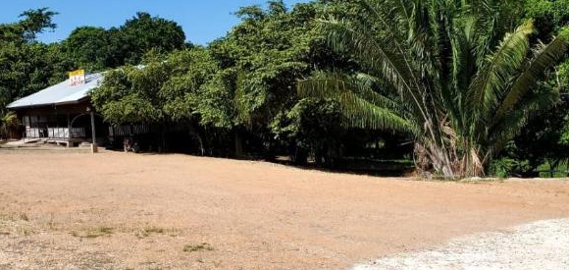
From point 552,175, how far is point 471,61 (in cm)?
902

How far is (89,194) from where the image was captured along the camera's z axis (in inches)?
707

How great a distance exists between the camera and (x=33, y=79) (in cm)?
4718

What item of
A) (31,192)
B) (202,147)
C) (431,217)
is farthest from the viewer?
(202,147)

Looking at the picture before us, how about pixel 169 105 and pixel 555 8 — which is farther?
pixel 169 105

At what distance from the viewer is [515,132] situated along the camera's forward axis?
23492 millimetres

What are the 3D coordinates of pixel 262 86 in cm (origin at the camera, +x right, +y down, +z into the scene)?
(-86, -192, 2573)

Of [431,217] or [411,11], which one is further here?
[411,11]

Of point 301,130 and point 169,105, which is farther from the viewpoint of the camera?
point 169,105

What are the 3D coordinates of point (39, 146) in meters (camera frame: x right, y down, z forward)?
(-14.68, 0.74, 39.25)

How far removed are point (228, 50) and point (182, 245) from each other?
18.9 metres

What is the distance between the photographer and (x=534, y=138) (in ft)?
92.3

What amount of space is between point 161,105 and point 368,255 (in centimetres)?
2465

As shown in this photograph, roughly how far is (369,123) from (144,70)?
14.3 metres

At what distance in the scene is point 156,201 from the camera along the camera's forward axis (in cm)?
1675

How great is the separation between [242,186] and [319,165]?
1046cm

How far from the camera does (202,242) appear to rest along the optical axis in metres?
11.6

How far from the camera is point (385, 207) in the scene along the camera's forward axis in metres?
15.8

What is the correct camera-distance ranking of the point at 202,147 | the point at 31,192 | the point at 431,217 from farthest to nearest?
the point at 202,147 → the point at 31,192 → the point at 431,217

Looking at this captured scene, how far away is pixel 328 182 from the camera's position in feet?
71.9

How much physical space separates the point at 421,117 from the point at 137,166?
39.4ft

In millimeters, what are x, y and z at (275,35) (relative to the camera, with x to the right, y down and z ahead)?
(-370, -4185, 27238)

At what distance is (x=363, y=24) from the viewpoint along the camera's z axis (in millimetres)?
23752
